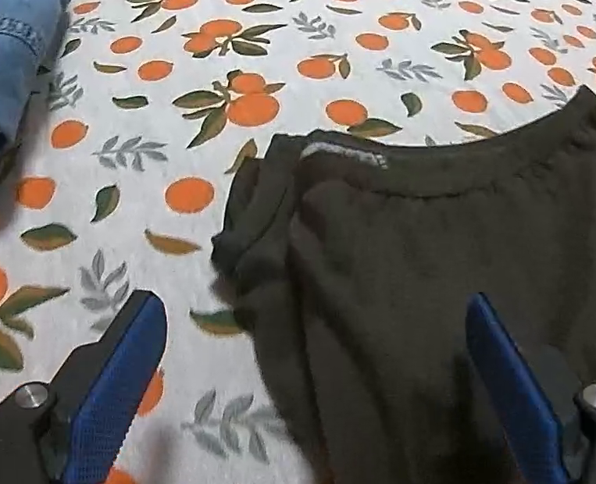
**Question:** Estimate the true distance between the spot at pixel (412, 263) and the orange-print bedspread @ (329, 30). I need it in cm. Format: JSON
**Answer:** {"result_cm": 19.1}

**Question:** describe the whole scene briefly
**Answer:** A dark garment with a gathered waistband lies on a white cloth printed with oranges and leaves. Part of a blue denim item shows at the upper left. Two blue and black gripper jaws come in from the bottom corners.

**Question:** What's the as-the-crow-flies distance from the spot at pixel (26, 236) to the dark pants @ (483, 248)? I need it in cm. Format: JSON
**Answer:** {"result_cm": 18.1}

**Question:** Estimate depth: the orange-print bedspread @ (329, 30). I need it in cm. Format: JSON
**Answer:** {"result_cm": 28.2}

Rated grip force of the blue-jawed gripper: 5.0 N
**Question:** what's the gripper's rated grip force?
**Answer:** 5.0 N

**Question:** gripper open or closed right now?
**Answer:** The gripper is open.

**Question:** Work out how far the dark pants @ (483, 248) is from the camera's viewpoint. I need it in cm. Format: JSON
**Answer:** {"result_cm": 16.1}

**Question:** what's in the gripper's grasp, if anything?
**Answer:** Nothing

